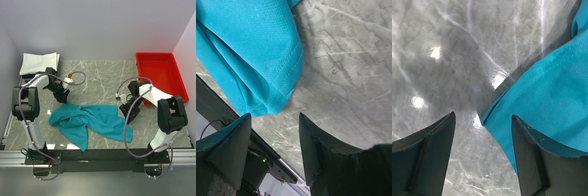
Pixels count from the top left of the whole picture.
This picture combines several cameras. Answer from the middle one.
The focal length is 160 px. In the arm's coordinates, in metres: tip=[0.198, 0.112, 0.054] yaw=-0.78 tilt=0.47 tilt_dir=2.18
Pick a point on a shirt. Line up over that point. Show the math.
Shirt: at (248, 53)
Going straight down, the gripper lands at: (293, 88)
Gap right in the picture ≈ -0.035 m
Gap up in the picture ≈ 0.045 m
Picture right, in the arm's axes = (cos(yaw), sin(yaw)) = (cos(-0.78), sin(-0.78)) = (0.711, -0.703)
Picture up, in the arm's axes = (-sin(yaw), cos(yaw)) = (0.703, 0.711)
Move = gap right · picture right + gap up · picture up = -0.035 · (0.711, -0.703) + 0.045 · (0.703, 0.711) = (0.007, 0.057) m
Goal = tip + move = (0.198, 0.112) + (0.007, 0.057) = (0.205, 0.169) m
Distance to move = √(0.007² + 0.057²) = 0.057 m
Lined up before the move (within 0.02 m)? 0.057 ≥ 0.02, so no
